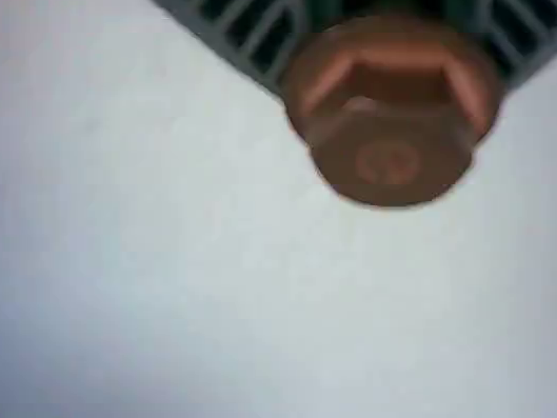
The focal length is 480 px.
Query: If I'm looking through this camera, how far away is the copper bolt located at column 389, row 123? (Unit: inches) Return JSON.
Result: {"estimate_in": 2.4}
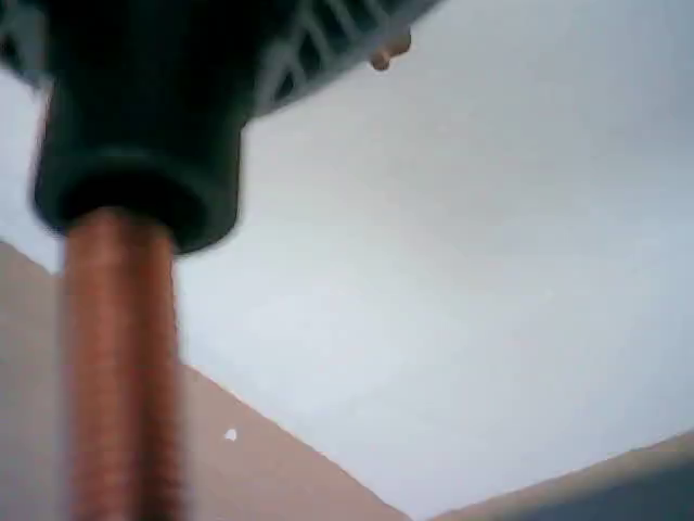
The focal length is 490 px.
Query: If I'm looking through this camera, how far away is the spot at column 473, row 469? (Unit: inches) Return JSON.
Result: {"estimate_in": 10.4}
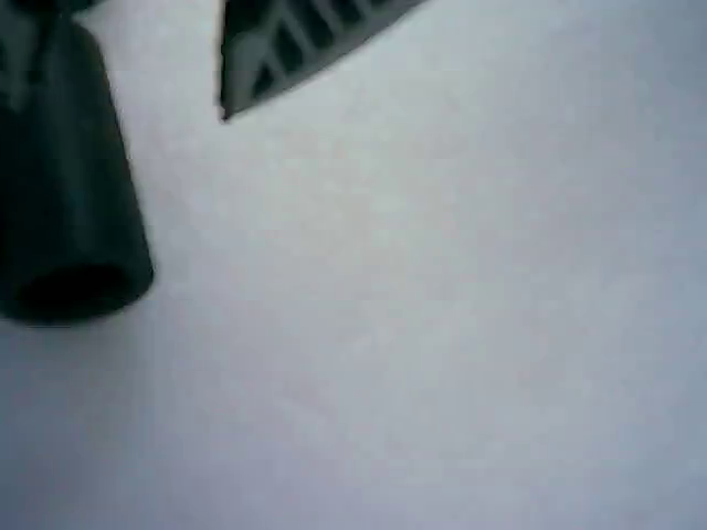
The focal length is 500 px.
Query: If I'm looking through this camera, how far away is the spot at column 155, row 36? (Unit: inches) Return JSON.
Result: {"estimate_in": 5.7}
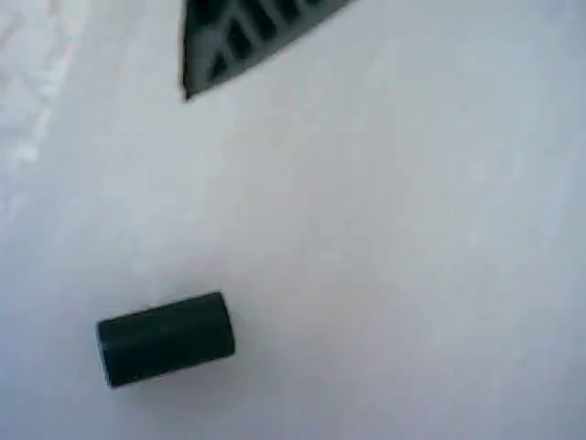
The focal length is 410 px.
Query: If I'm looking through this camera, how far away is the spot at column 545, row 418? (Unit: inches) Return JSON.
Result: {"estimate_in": 10.2}
